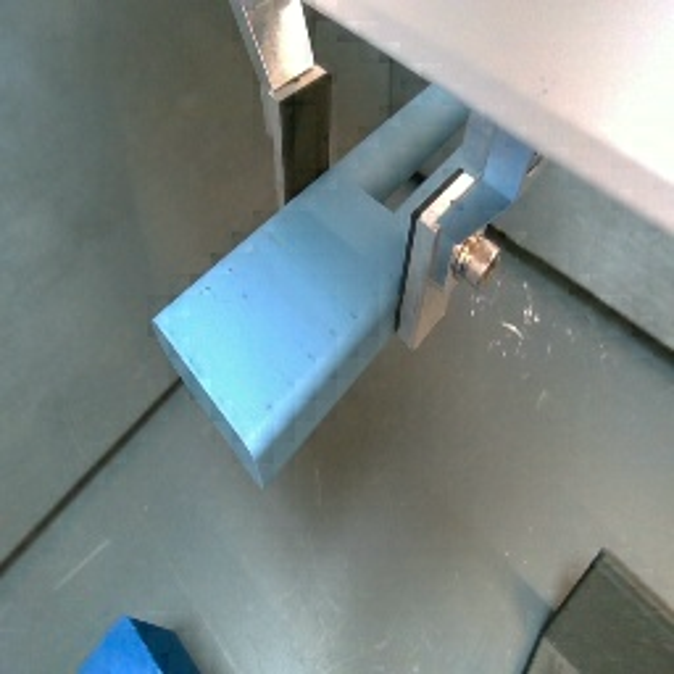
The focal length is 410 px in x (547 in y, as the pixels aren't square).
Between the surface at <182, 285> and the surface at <446, 525>, the distance is 0.177 m.
The camera sees the surface at <64, 235> at a depth of 0.210 m.
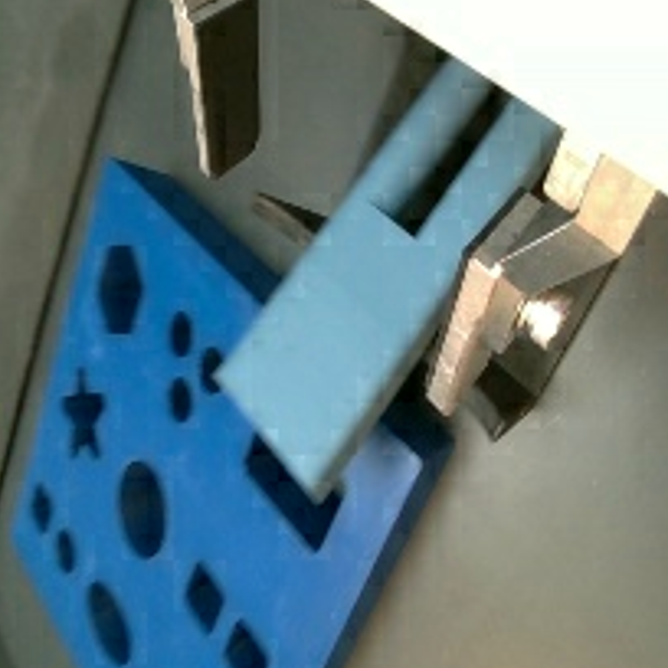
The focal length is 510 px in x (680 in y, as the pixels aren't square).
Between the surface at <640, 466> and the surface at <181, 558>, the distance is 0.220 m.
The camera sees the surface at <427, 1> at a depth of 0.079 m.
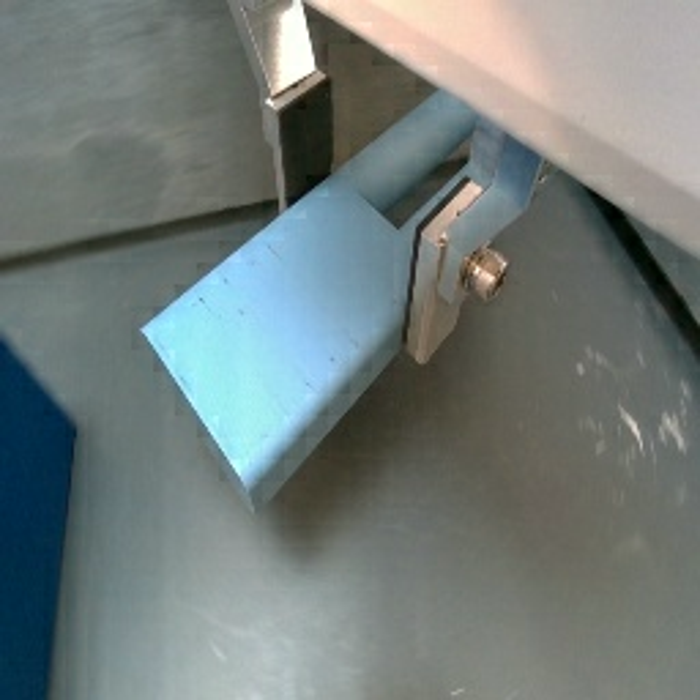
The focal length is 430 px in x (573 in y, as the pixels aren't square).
Between the surface at <108, 403> and the surface at <277, 441>, the distance is 0.107 m.
The camera sees the surface at <165, 61> at a depth of 0.211 m.
